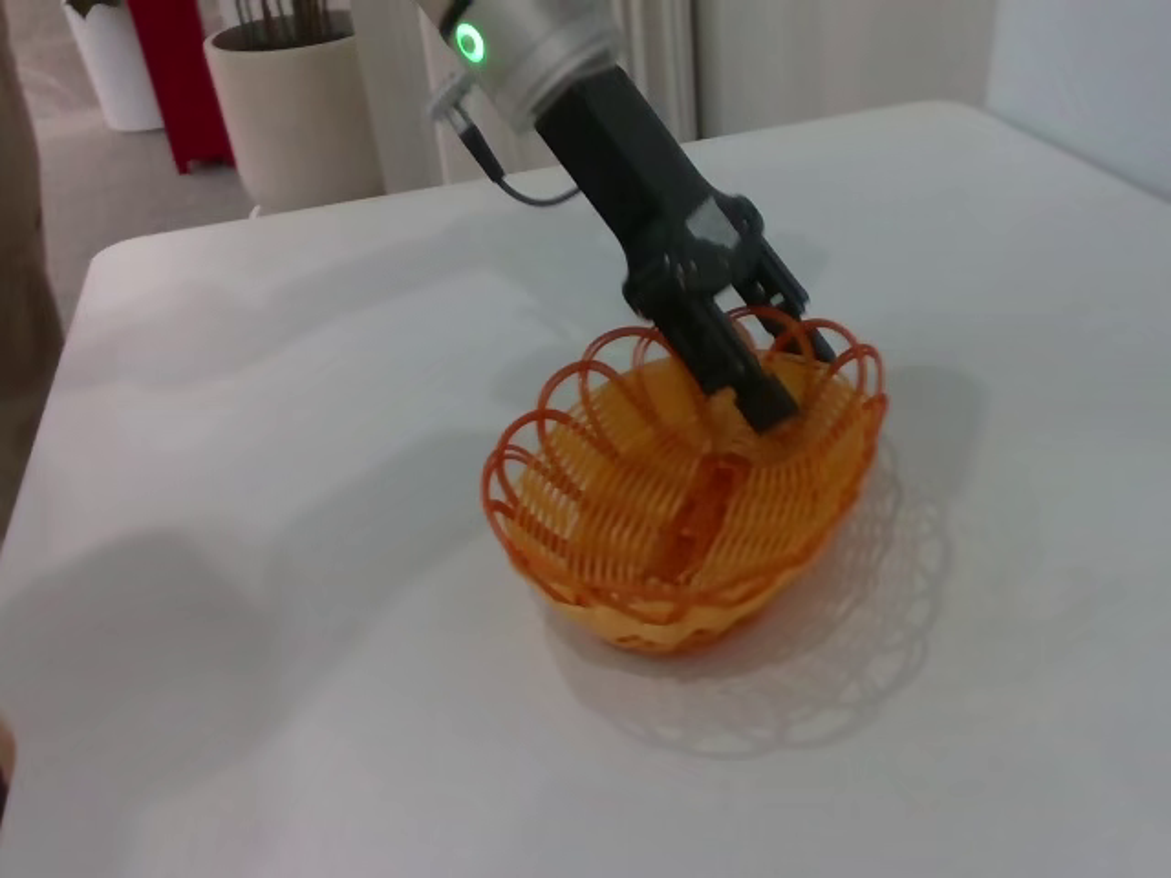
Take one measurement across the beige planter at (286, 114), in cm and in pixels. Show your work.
True span ≈ 23.2 cm
Edges: (228, 126), (364, 99)
Span in pixels = √((364 − 228)² + (126 − 99)²) = 139 px
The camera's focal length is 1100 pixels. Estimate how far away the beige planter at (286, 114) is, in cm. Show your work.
Depth = focal length × true span / span in pixels = 1100 × 23.2 / 139 = 183.6 cm
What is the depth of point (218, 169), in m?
2.399
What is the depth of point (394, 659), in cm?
35.3
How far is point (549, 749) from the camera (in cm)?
31.5
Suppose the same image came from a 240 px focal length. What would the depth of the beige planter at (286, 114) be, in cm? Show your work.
Depth = focal length × true span / span in pixels = 240 × 23.2 / 139 = 40.1 cm
